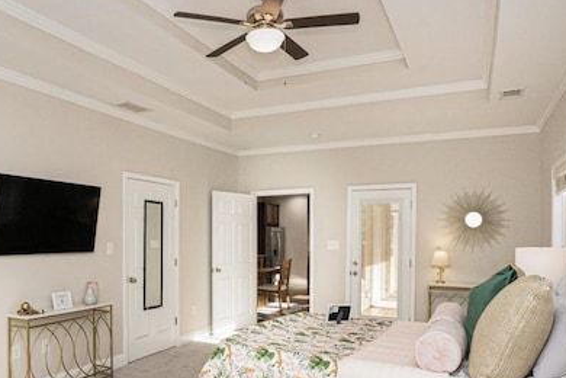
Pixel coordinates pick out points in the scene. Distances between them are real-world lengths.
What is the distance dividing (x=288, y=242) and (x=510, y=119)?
238 inches

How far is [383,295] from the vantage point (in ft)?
20.2

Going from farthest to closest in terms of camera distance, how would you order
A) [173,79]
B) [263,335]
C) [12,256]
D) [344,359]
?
[173,79] → [12,256] → [263,335] → [344,359]

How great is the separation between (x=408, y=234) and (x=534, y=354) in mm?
4061

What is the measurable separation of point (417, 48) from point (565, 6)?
1054mm

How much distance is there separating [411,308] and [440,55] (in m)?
3.24

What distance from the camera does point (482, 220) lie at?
229 inches

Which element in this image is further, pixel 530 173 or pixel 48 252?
pixel 530 173

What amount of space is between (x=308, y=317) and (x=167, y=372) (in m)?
1.74

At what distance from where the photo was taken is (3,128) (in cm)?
361

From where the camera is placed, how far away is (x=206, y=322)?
20.2 feet

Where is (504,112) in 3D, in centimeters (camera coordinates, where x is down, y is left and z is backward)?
(-73, -218, -511)

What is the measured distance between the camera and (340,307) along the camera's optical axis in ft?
11.8

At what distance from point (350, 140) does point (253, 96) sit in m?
1.92

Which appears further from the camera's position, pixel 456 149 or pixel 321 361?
pixel 456 149

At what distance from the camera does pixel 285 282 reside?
9.03 metres

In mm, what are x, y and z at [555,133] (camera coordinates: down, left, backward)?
(-479, -2427, -4650)

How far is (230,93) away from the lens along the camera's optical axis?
4.81 meters

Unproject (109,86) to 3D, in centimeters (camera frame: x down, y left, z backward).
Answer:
(-85, 146, -399)

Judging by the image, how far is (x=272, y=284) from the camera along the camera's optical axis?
398 inches

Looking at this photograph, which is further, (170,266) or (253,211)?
(253,211)

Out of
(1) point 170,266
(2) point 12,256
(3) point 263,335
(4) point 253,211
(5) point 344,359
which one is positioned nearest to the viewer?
(5) point 344,359

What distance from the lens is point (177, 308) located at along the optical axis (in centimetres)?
557
